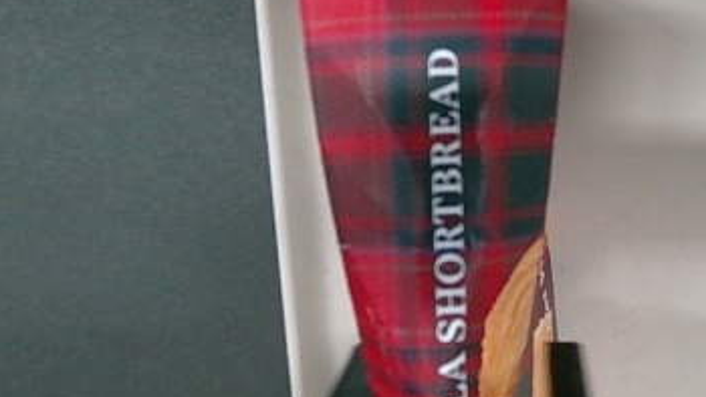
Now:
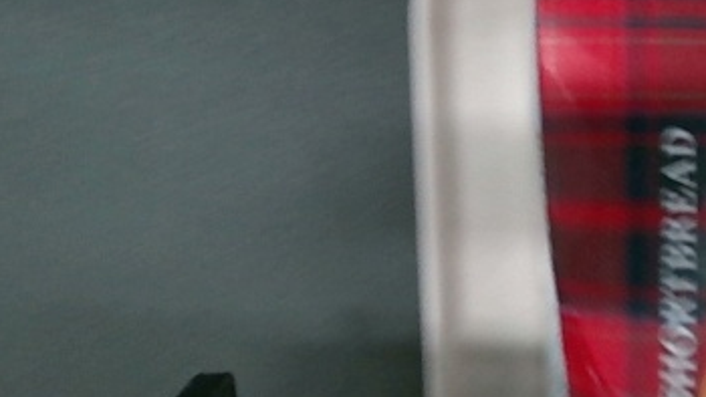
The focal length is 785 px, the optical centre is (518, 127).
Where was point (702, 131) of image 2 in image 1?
[466, 52]
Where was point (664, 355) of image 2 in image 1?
[437, 286]
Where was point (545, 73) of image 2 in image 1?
[305, 0]
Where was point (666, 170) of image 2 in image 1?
[431, 93]
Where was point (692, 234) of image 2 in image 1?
[456, 156]
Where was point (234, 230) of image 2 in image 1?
[84, 210]
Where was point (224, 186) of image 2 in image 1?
[71, 165]
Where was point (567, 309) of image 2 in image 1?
[347, 247]
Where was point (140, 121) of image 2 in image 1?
out of view
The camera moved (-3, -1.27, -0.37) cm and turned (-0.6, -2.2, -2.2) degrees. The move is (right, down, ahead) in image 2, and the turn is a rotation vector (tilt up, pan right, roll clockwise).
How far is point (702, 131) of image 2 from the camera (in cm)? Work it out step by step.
Match in image 1: (466, 52)
Lens distortion: small
With the camera's turn undone = (466, 52) rotated by (0.6, 2.2, 2.2) degrees = (499, 42)
Parallax in x = 499 - 702 = -203 px
Pixels from centre = 499 - 518 = -19 px
Depth = (focal length * move right - pixels from centre * move ahead) / parallax = (785 * (-3) - (-19) * (-0.37)) / (-203) = (-2355 - 7.03) / (-203) = -2362.03 / (-203) = 11.6 cm
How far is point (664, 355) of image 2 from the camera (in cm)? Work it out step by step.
Match in image 1: (437, 286)
Lens distortion: small
With the camera's turn undone = (437, 286) rotated by (0.6, 2.2, 2.2) degrees = (462, 274)
Parallax in x = 462 - 664 = -202 px
Pixels from centre = 462 - 518 = -56 px
Depth = (focal length * move right - pixels from centre * move ahead) / parallax = (785 * (-3) - (-56) * (-0.37)) / (-202) = (-2355 - 20.72) / (-202) = -2375.72 / (-202) = 11.8 cm
